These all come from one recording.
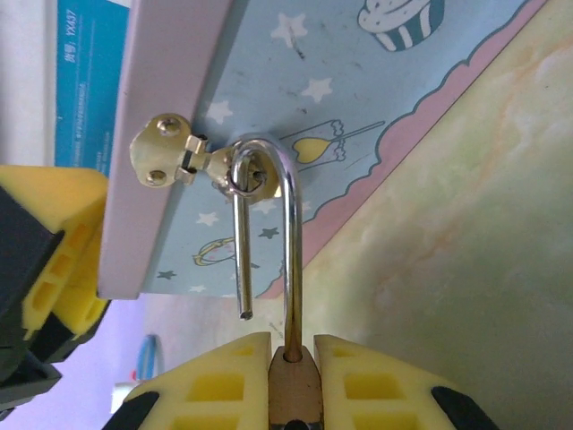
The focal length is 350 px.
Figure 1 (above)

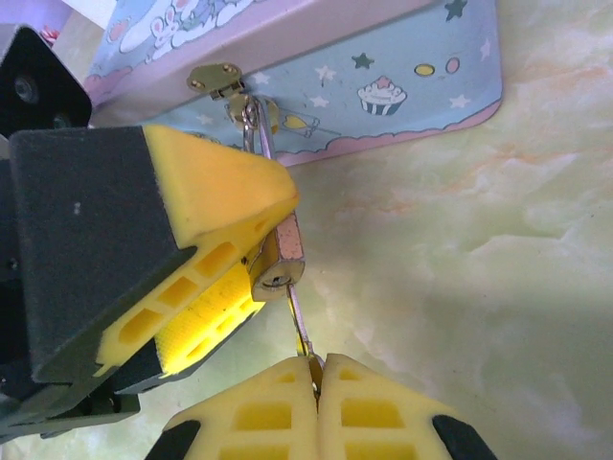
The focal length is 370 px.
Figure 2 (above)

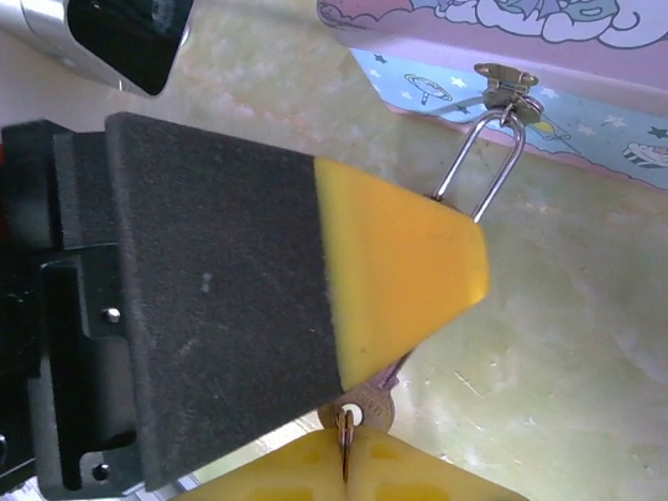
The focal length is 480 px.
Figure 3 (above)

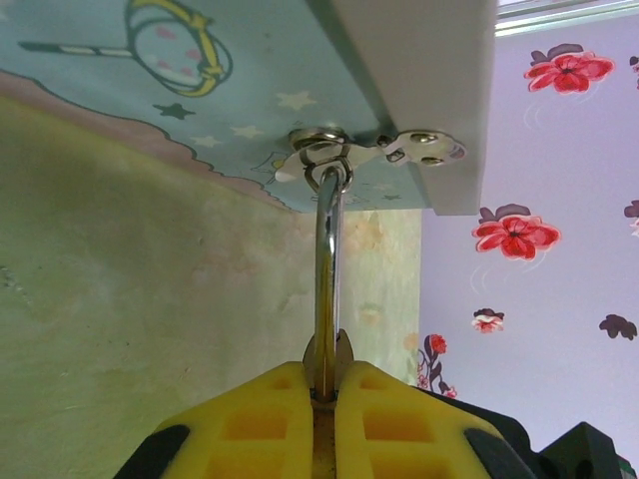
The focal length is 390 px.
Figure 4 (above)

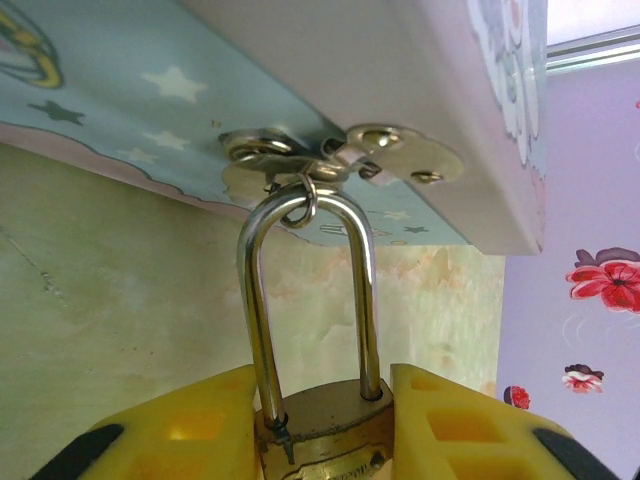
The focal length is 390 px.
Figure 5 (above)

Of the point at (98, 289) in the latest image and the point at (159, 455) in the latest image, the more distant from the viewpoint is the point at (98, 289) in the latest image.
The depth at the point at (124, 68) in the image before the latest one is 6.1 cm.
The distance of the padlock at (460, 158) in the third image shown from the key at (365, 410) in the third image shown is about 15.6 cm.
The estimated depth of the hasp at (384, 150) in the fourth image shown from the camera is 8.9 cm.
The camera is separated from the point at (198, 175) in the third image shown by 6.9 cm.
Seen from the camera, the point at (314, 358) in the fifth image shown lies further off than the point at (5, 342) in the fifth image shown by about 8.4 cm.
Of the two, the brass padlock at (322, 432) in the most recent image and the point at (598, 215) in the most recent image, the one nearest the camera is the brass padlock at (322, 432) in the most recent image.
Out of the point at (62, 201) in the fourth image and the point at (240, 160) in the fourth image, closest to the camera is the point at (62, 201) in the fourth image.
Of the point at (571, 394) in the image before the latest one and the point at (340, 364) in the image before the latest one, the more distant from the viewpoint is the point at (571, 394) in the image before the latest one.
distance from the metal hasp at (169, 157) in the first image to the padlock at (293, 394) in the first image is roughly 6.2 cm
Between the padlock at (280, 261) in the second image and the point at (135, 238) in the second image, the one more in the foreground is the point at (135, 238) in the second image.
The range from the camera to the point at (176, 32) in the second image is 13.8 cm.
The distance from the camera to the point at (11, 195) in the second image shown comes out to 8.7 cm.
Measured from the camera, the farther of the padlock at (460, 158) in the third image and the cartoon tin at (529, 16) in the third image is the padlock.
